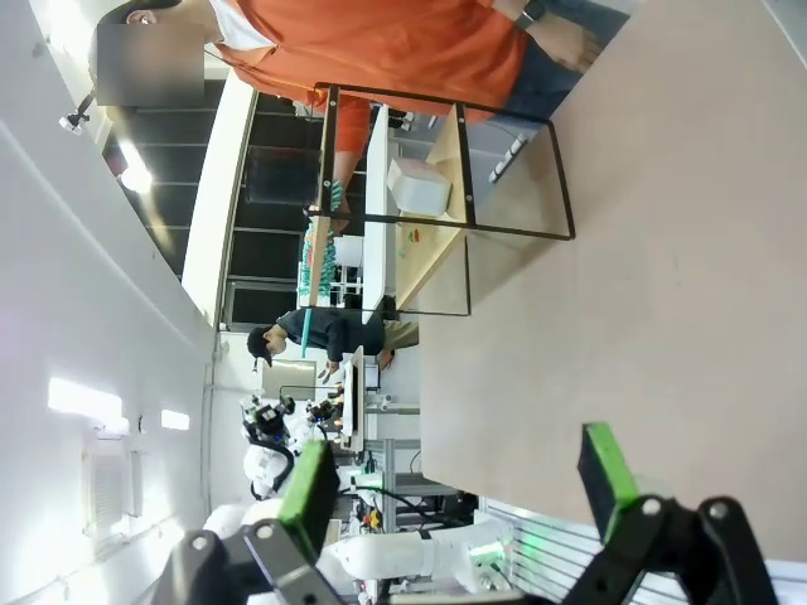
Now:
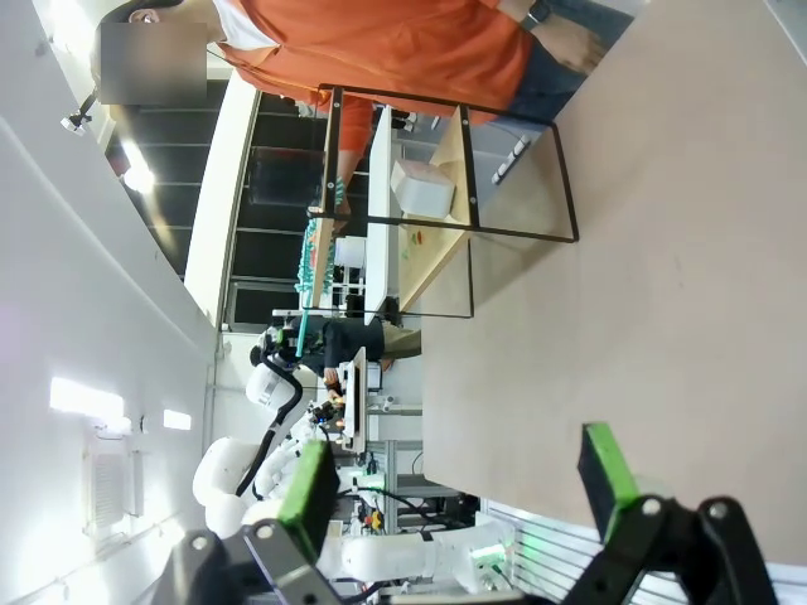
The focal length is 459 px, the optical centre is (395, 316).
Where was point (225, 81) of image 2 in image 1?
[222, 81]
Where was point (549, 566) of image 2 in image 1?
[548, 564]
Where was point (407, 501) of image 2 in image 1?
[406, 499]
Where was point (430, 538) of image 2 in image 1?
[428, 537]
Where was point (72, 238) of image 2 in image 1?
[70, 239]
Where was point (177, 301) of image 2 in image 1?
[175, 301]
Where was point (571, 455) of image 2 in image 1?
[571, 455]
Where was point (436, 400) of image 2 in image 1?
[434, 398]
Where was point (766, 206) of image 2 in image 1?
[762, 202]
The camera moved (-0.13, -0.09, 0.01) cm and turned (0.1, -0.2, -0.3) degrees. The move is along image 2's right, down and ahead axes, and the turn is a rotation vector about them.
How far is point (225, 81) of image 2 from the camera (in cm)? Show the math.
Match in image 1: (222, 81)
Lens distortion: too large to triangulate
Estimated depth ≈ 504.1 cm
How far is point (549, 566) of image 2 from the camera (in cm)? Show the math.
Match in image 1: (548, 564)
Lens distortion: too large to triangulate
Estimated depth ≈ 79.2 cm
